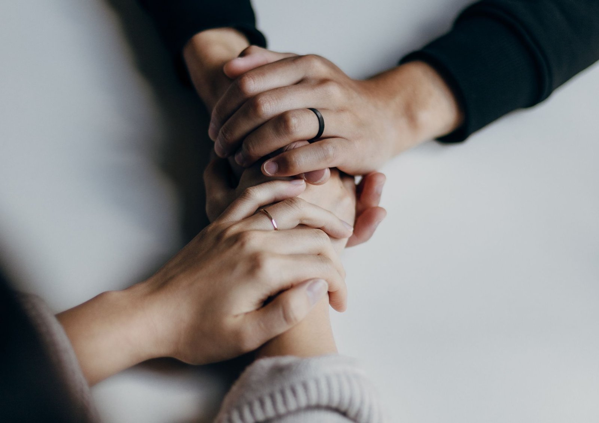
- the cuff of dark shirt at (483, 69) physical width (cm): 8
- depth reading for the cuff of dark shirt at (483, 69) (cm): 50
